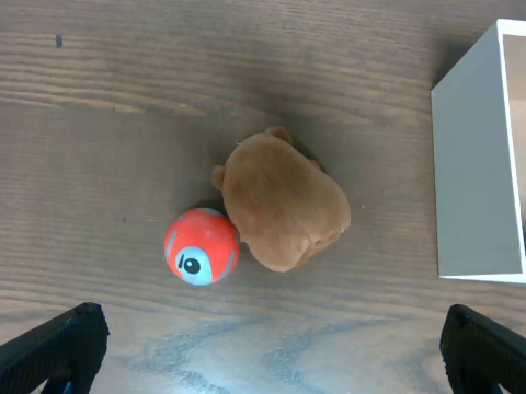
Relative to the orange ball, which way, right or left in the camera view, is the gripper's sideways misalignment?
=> right
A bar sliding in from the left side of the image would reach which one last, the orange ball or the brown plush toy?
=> the brown plush toy
